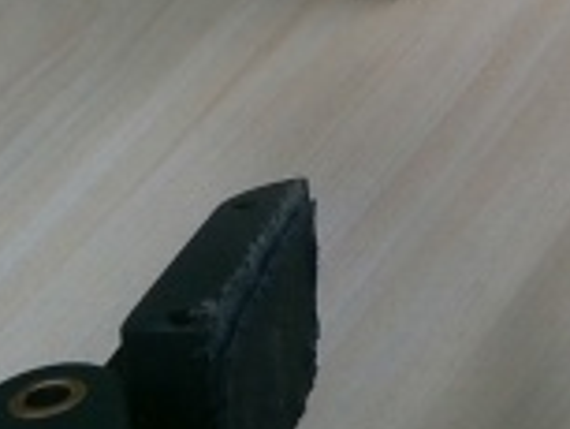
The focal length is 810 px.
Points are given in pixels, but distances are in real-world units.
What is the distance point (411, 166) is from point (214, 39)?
6.0cm

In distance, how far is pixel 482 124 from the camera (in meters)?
0.186

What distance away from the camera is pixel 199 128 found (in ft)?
0.646

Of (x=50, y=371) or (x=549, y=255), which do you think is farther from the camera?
(x=549, y=255)

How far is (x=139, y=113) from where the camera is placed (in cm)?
20.1

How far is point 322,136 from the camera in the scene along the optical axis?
191 millimetres

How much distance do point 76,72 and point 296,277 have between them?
5.04 inches

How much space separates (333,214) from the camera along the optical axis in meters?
0.183

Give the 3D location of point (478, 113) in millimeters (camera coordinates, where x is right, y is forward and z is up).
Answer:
(46, 187, 24)

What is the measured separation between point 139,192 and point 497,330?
3.36 inches

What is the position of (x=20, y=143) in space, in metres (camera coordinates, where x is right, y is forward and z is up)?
(-0.059, 0.202, 0.017)

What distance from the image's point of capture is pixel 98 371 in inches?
3.08

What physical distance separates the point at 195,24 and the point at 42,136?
4.4 cm

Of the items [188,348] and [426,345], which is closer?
[188,348]

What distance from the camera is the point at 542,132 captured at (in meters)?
0.183

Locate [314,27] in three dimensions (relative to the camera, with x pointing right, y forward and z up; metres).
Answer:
(0.008, 0.203, 0.046)

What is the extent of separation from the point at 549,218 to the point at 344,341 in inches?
2.07

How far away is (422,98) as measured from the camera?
0.191m

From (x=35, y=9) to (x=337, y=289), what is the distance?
0.106 m

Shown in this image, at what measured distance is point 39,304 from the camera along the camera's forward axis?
186 millimetres

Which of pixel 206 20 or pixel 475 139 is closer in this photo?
pixel 475 139

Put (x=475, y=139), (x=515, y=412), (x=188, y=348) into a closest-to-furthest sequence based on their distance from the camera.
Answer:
1. (x=188, y=348)
2. (x=515, y=412)
3. (x=475, y=139)

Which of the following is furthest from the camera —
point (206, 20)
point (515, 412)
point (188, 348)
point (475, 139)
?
point (206, 20)
